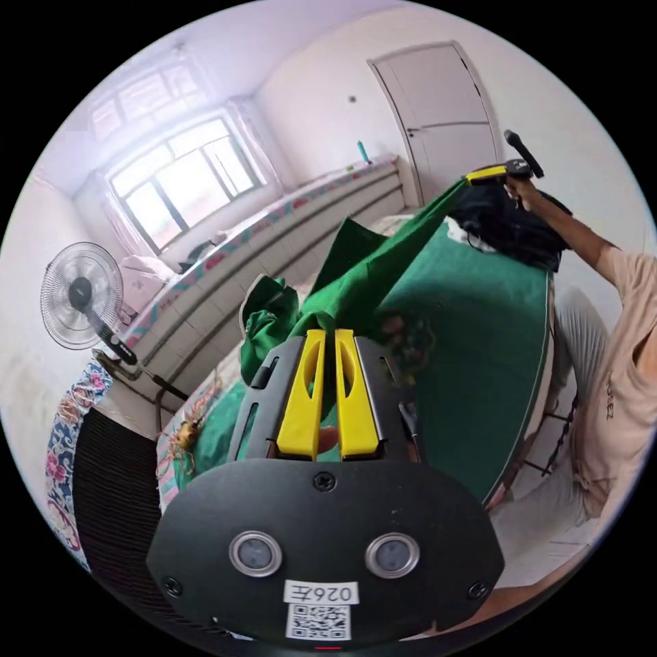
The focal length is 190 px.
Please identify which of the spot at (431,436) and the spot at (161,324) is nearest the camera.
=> The spot at (431,436).
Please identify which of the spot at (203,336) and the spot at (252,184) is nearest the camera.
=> The spot at (203,336).
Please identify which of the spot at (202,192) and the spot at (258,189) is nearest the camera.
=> The spot at (202,192).
